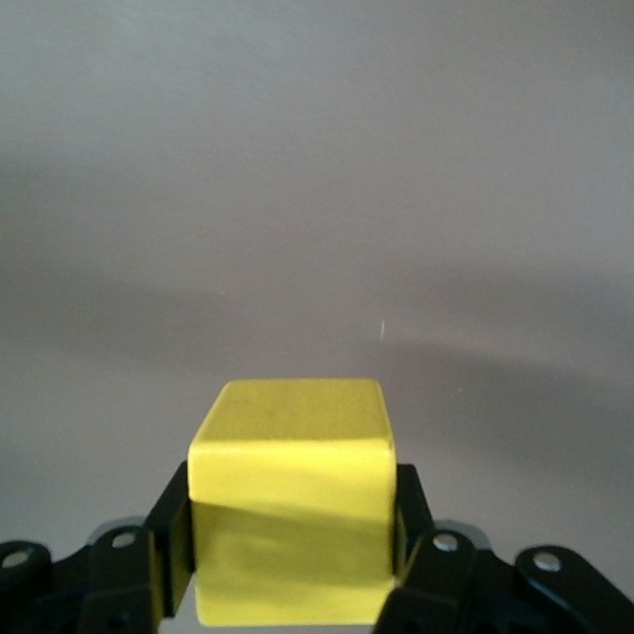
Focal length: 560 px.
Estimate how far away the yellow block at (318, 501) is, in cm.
14.2
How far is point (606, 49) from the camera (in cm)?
28.7
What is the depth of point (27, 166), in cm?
33.3
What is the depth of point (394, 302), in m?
0.333
